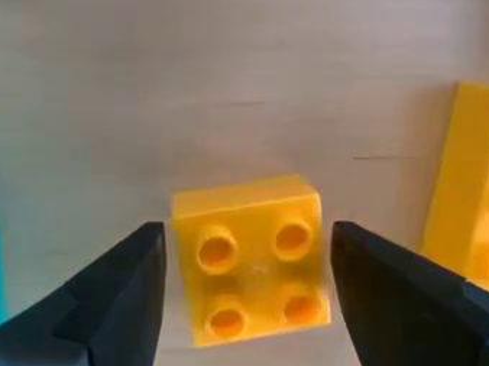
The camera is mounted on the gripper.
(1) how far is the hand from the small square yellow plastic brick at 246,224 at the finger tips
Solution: 1.2 cm
